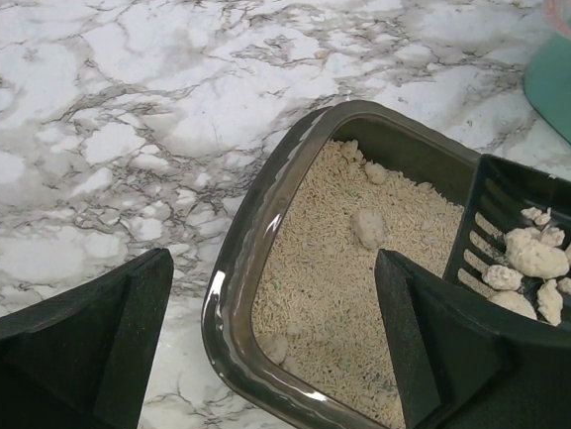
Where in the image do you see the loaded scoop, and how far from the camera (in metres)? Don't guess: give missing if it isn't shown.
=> column 539, row 255, 0.215 metres
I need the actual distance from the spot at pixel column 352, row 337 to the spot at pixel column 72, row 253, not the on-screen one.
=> 0.268 metres
